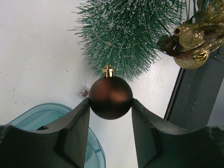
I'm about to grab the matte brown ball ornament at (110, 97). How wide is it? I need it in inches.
1.8
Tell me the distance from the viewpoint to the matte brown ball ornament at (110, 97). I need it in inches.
5.1
